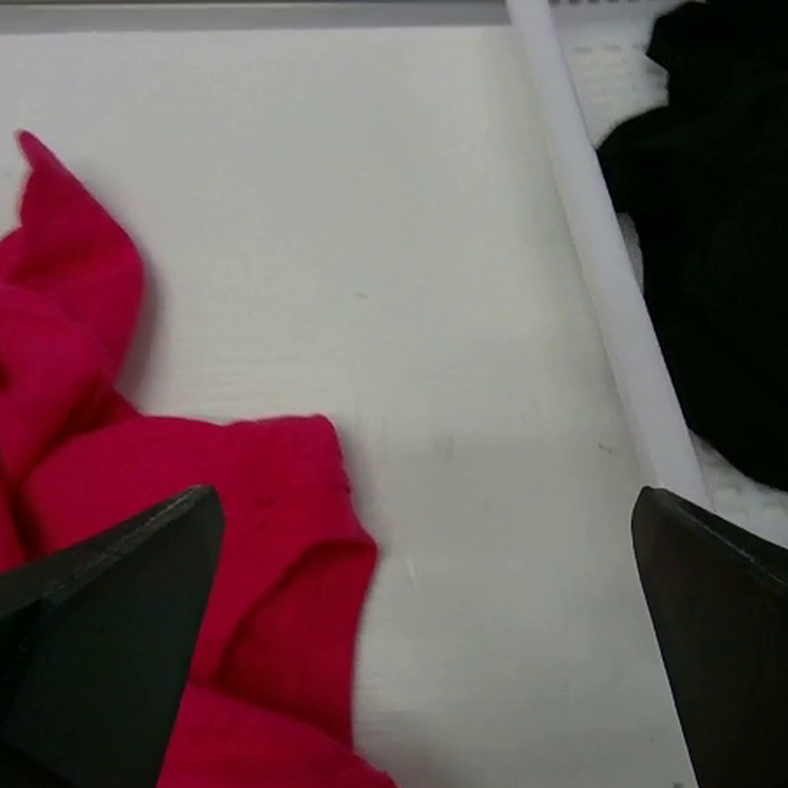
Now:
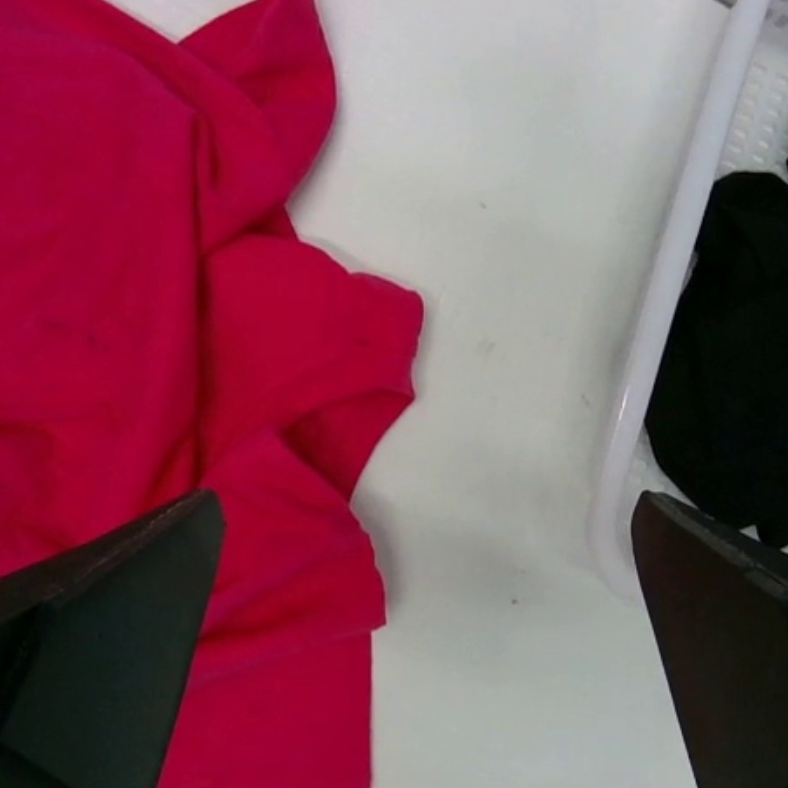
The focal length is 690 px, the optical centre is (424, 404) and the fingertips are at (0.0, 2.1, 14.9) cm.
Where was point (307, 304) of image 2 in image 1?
[174, 484]
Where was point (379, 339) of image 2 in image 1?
[288, 485]
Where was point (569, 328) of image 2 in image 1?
[533, 374]
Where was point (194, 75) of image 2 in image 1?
out of view
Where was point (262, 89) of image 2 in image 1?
[44, 280]
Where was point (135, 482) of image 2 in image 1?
out of view
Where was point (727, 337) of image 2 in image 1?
[722, 263]
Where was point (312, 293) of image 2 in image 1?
[176, 469]
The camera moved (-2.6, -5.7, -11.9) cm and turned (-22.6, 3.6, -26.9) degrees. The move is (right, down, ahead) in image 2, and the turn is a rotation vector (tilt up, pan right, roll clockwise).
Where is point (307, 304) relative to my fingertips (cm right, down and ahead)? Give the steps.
Same point in image 1: (174, 484)
Lens distortion: small
With the camera's turn undone = (174, 484) rotated by (22.6, -3.6, 26.9) degrees = (163, 67)
Parallax in y = 67 - 304 = -237 px
Pixels from centre = 67 - 404 = -337 px
Depth = (focal length × move down - pixels from centre × move ahead) / parallax = (690 × (-5.7) - (-337) × (-11.9)) / (-237) = (-3933 - 4010.3) / (-237) = -7943.3 / (-237) = 33.5 cm
Right of the camera = (x - centre x) × depth / focal length = (307 - 424) × 33.5 / 690 = -5.7 cm
Down from the camera = (y - centre y) × depth / focal length = (304 - 404) × 33.5 / 690 = -4.9 cm
From the fingertips = (right, down, depth) - fingertips = (-5.7, -4.9, 33.5) - (0.0, 2.1, 14.9) = (-5.7, -7.0, 18.6) cm
Would closing now pinch that exact spot? no
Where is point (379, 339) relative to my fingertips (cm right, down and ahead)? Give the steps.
Same point in image 1: (288, 485)
Lens distortion: small
With the camera's turn undone = (288, 485) rotated by (22.6, -3.6, 26.9) degrees = (278, 129)
Parallax in y = 129 - 339 = -210 px
Pixels from centre = 129 - 404 = -275 px
Depth = (focal length × move down - pixels from centre × move ahead) / parallax = (690 × (-5.7) - (-275) × (-11.9)) / (-210) = (-3933 - 3272.5) / (-210) = -7205.5 / (-210) = 34.3 cm
Right of the camera = (x - centre x) × depth / focal length = (379 - 424) × 34.3 / 690 = -2.2 cm
Down from the camera = (y - centre y) × depth / focal length = (339 - 404) × 34.3 / 690 = -3.2 cm
From the fingertips = (right, down, depth) - fingertips = (-2.2, -3.2, 34.3) - (0.0, 2.1, 14.9) = (-2.2, -5.3, 19.4) cm
Would closing now pinch that exact spot? no
